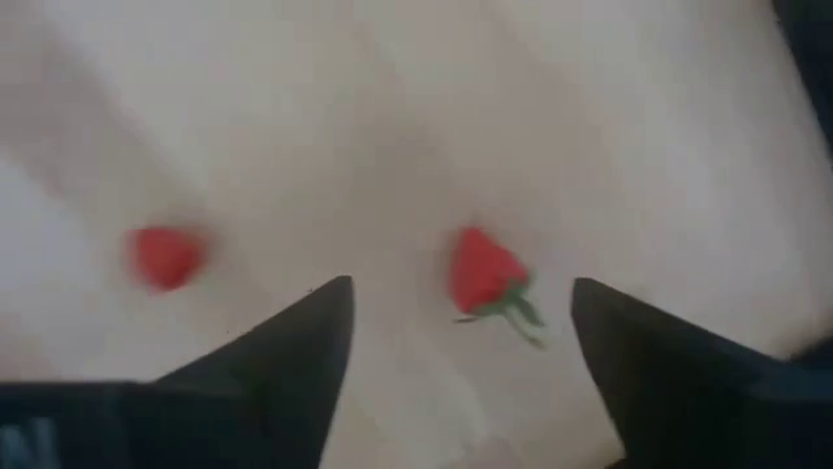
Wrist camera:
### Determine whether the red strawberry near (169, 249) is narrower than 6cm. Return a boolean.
True

